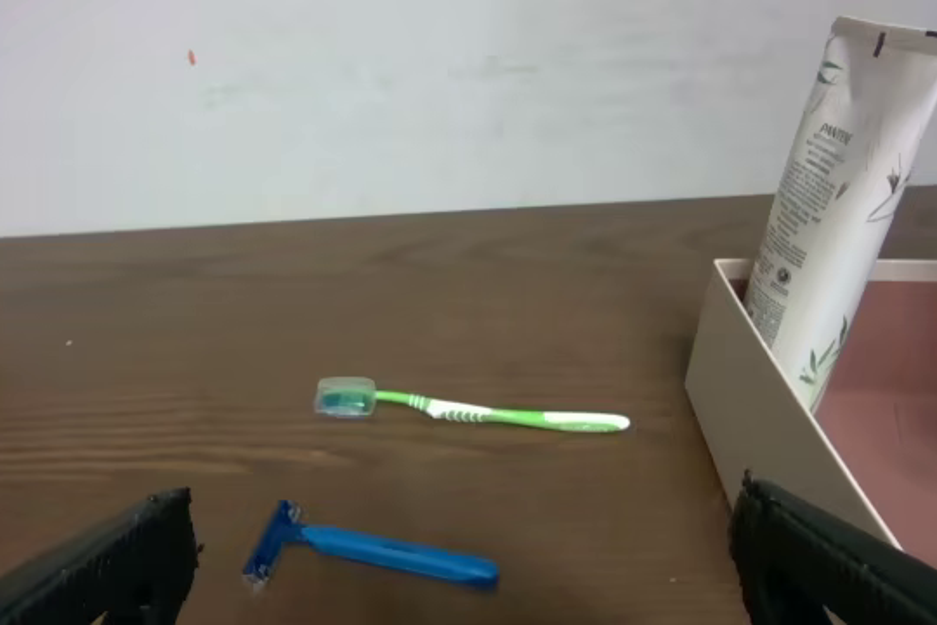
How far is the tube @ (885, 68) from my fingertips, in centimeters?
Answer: Around 24 cm.
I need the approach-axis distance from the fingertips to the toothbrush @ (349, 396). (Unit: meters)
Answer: Around 0.22 m.
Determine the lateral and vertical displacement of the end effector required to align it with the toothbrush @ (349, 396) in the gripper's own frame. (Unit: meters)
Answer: 0.06 m left, 0.13 m down.
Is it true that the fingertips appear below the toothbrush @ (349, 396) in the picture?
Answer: Yes.
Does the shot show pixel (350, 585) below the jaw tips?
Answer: Yes.
